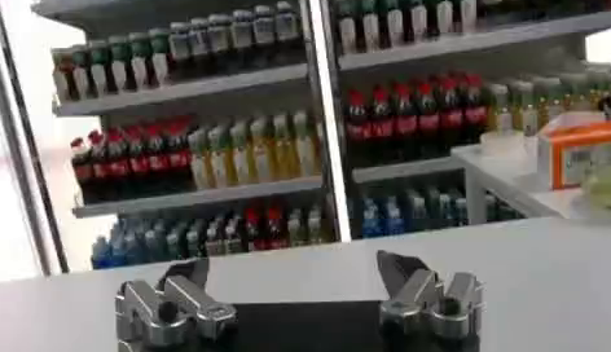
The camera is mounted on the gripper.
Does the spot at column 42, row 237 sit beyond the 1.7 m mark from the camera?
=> yes
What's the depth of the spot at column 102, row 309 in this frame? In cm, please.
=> 54.8 cm
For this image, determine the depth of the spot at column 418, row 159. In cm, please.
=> 136.2 cm
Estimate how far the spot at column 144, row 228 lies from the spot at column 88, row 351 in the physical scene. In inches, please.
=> 45.7 in
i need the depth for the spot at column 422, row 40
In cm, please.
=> 134.2 cm
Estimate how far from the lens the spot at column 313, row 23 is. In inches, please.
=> 46.4 in
